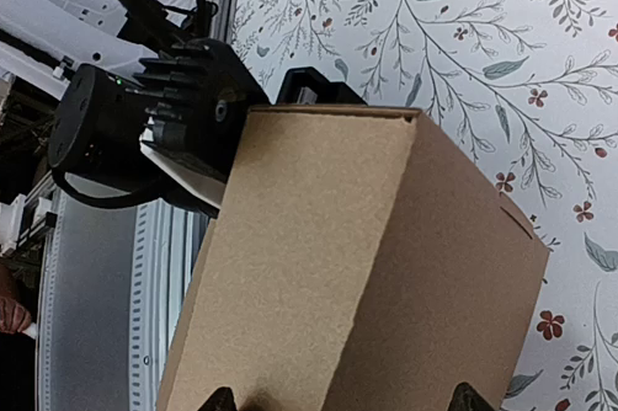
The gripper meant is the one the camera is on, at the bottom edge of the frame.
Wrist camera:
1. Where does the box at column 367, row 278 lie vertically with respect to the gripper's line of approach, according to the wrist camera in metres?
0.023 up
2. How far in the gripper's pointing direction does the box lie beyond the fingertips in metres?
0.023
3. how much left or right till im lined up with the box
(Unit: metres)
0.006 to the right
